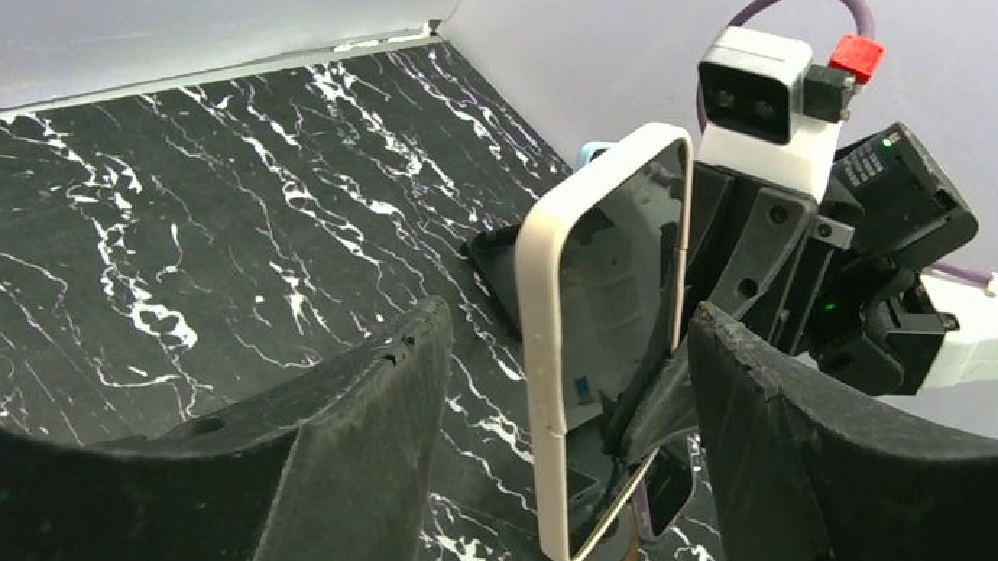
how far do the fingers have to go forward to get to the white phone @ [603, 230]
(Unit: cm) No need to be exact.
2cm

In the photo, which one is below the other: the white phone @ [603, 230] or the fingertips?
the fingertips

